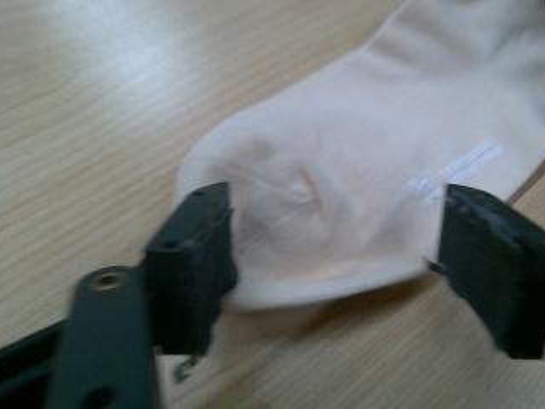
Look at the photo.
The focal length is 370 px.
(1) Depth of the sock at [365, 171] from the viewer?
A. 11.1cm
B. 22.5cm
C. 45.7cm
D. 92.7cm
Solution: A.
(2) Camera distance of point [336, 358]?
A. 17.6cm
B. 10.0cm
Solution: B.
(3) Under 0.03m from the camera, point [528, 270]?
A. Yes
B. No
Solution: B.
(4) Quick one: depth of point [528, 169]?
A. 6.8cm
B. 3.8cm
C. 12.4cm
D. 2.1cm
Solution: C.
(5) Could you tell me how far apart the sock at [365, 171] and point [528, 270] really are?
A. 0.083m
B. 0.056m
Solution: B.
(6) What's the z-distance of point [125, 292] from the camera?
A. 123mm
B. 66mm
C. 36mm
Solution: B.
